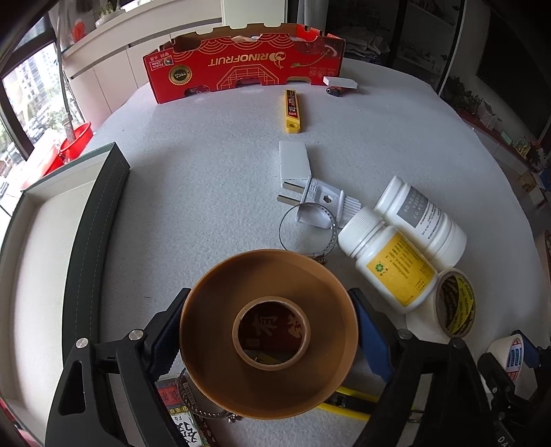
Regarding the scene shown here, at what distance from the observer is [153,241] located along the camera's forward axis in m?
0.137

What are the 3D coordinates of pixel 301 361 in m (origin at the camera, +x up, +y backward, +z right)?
(-0.058, -0.084, 0.014)

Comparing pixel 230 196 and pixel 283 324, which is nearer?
pixel 283 324

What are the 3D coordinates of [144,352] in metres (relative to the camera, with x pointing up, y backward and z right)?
(-0.045, -0.061, -0.048)

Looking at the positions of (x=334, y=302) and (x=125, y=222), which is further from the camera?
(x=125, y=222)

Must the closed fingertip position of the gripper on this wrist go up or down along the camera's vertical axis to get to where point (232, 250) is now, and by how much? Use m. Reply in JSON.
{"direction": "up", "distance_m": 0.025}

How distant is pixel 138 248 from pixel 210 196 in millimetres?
68

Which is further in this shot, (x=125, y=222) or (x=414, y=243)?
(x=125, y=222)

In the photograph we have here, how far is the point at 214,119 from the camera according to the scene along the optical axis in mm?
212

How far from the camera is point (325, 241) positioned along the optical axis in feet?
0.453

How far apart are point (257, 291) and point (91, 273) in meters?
0.117

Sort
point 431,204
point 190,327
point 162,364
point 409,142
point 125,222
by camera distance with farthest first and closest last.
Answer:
point 409,142 > point 125,222 > point 431,204 > point 190,327 > point 162,364

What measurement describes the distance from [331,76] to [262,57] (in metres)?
0.112

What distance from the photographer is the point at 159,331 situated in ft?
0.234

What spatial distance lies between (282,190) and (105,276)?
0.495 ft

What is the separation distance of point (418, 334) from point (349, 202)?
0.100 metres

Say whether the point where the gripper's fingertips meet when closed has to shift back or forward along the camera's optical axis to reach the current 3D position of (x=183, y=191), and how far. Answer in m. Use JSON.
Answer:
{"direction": "forward", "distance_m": 0.029}

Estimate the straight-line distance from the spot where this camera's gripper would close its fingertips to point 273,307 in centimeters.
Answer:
2.7

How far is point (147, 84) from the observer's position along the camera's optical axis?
313mm

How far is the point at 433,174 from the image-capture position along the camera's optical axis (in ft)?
0.583

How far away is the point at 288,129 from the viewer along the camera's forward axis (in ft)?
0.631

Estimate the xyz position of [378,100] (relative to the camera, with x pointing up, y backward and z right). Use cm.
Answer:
(21.4, -25.5, 17.2)

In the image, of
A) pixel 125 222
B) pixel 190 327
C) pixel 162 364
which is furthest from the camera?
pixel 125 222

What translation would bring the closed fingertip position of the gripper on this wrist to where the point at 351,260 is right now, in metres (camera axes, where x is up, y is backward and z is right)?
(0.018, -0.001, 0.053)

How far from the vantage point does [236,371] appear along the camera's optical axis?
8.0 cm

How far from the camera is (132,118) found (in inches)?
9.19

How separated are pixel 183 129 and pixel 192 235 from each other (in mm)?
143
